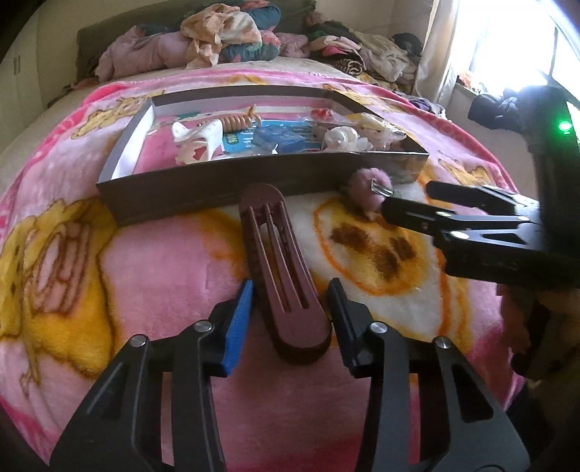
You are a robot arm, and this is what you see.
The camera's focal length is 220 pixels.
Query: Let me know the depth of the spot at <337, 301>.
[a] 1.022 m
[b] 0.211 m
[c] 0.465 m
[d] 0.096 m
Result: [d]
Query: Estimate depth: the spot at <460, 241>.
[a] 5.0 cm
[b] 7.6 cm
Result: [b]
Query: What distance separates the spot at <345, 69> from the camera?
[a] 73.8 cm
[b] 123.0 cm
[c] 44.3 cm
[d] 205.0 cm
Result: [b]
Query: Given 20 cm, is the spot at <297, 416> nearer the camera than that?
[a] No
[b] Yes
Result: [b]
